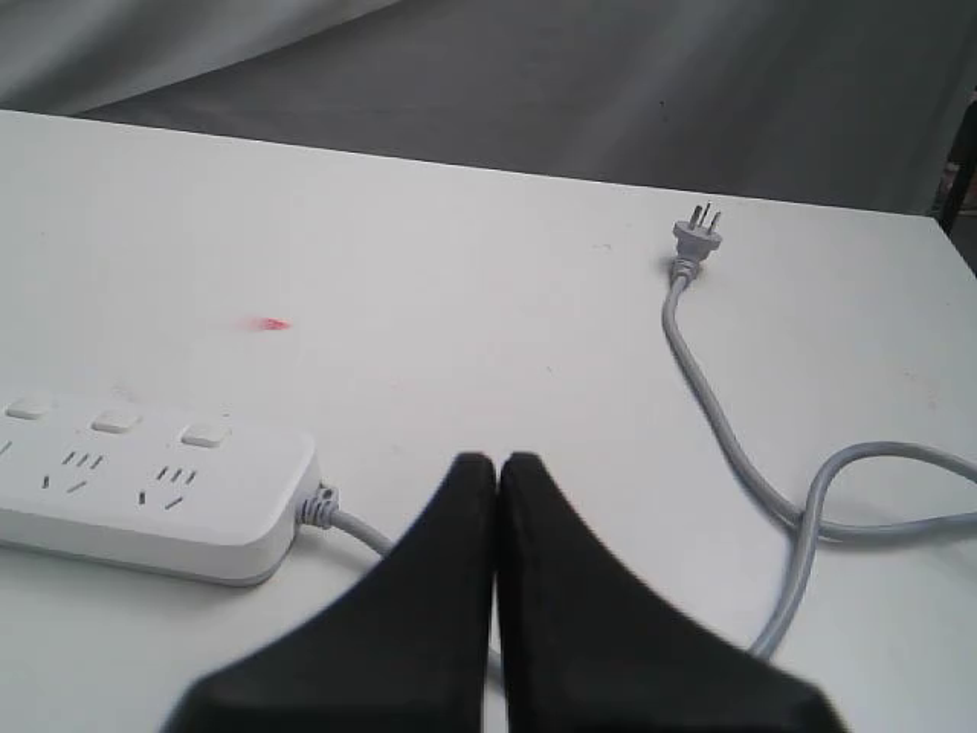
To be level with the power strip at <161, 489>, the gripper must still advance 16.1 centimetres.
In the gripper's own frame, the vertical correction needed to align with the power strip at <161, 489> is 8.9 centimetres down.
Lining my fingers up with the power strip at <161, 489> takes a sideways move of 12.9 centimetres to the left.
